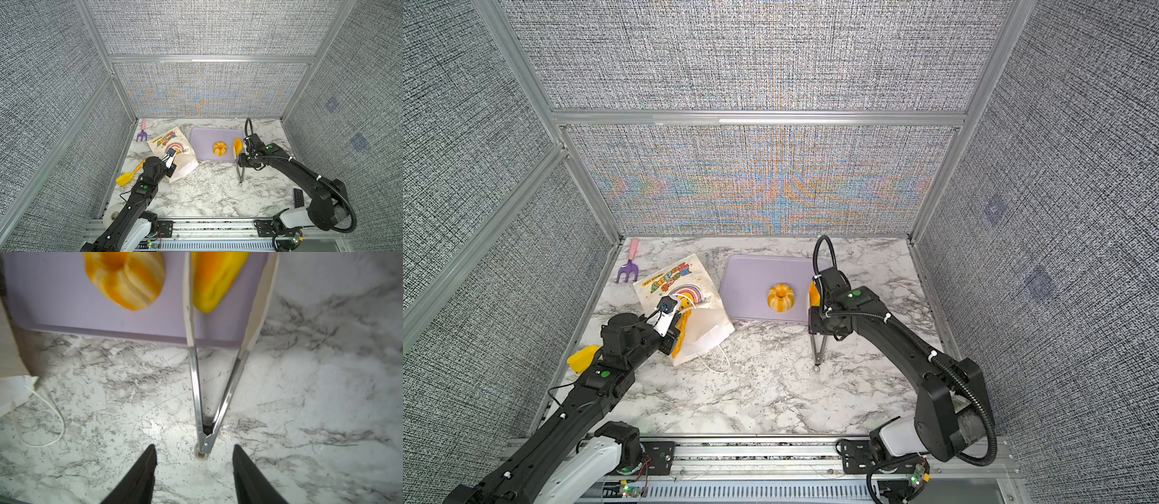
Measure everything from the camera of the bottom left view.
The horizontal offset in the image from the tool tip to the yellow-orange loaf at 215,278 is 2 cm to the right.
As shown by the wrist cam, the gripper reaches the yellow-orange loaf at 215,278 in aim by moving up.
